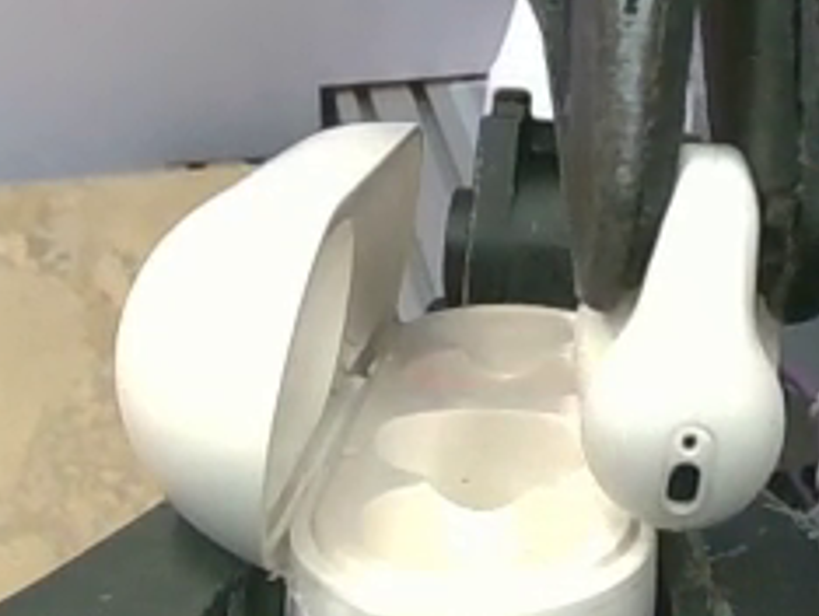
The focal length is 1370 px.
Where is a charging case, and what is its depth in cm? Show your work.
Pixel: (456, 481)
Edge pixels: (157, 473), (733, 513)
Span in the image = sqrt((733 - 157)**2 + (513 - 473)**2) = 577 px
True span ~ 3.6 cm
Distance = focal length * true span / span in the image = 1370 * 3.6 / 577 = 8.5 cm
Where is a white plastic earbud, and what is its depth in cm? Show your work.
Pixel: (680, 365)
Edge pixels: (672, 195), (687, 527)
Span in the image = sqrt((687 - 672)**2 + (527 - 195)**2) = 332 px
True span ~ 2.1 cm
Distance = focal length * true span / span in the image = 1370 * 2.1 / 332 = 8.7 cm
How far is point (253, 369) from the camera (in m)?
0.085
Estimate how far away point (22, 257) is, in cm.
59.8
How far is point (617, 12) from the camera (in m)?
0.085
